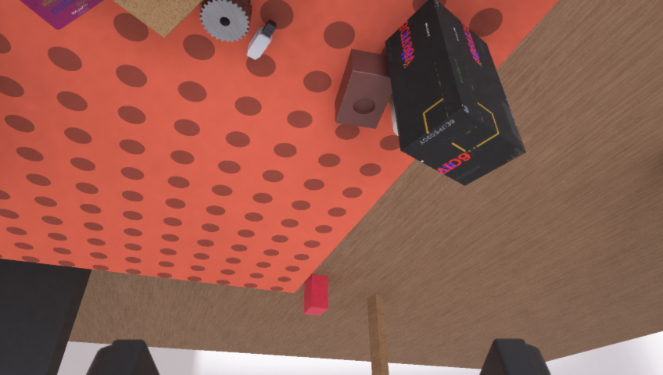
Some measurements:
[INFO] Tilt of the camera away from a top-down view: 56°
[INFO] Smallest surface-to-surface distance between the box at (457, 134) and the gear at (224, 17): 119 millimetres
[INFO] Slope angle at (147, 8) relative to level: 0°
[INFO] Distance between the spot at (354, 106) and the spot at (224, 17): 142 millimetres
